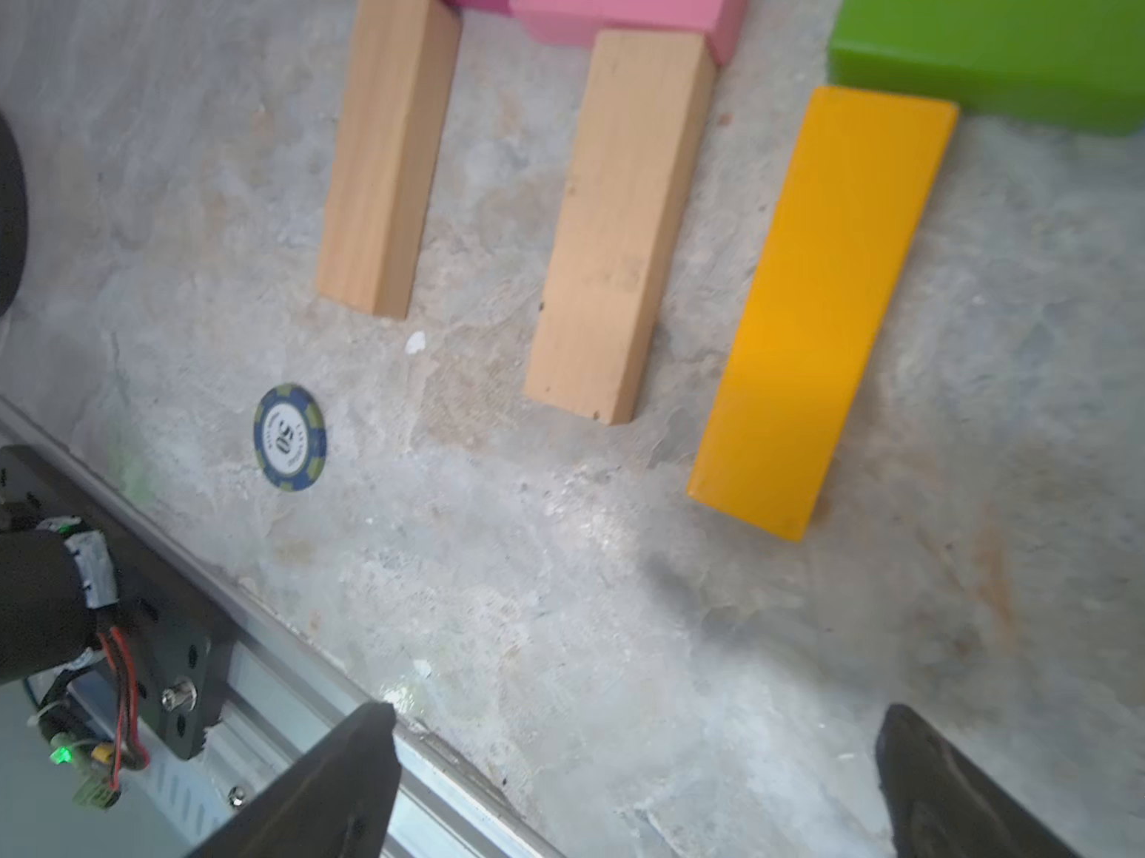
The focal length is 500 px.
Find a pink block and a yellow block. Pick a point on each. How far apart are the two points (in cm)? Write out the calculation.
Pink block: pixel (565, 2), depth ≈ 13.0 cm
Yellow block: pixel (871, 144), depth ≈ 10.6 cm
Offset across the image ≈ 8.3 cm
Depth offset = 13.0 − 10.6 = 2.4 cm
Distance = √(offset across the image² + depth offset²) = √(8.3² + 2.4²) = 8.6 cm
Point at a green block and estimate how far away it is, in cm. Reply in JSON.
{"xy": [1069, 49], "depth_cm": 9.2}
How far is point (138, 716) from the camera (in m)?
0.242
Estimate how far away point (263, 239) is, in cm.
20.3
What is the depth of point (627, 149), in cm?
12.8
